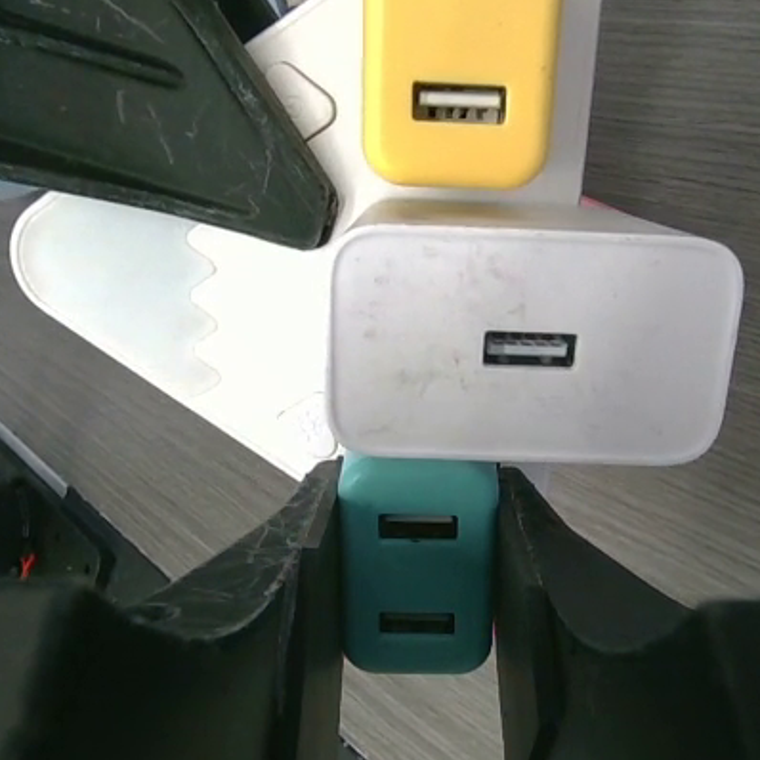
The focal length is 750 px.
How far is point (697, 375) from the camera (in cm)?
10.1
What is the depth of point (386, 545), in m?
0.12
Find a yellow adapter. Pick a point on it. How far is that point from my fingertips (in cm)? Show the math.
Where the fingertips would meet: at (424, 483), depth ≈ 14.9 cm
Yellow adapter: at (463, 10), depth ≈ 9.8 cm
Forward = object depth − fingertip depth = 9.8 − 14.9 = -5.1 cm
Right of the fingertips ≈ 0.6 cm
Down from the fingertips ≈ -6.8 cm
Total distance = √(forward² + right² + down²) = √((-5.1)² + 0.6² + (-6.8)²) = 8.5 cm
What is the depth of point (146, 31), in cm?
12.7
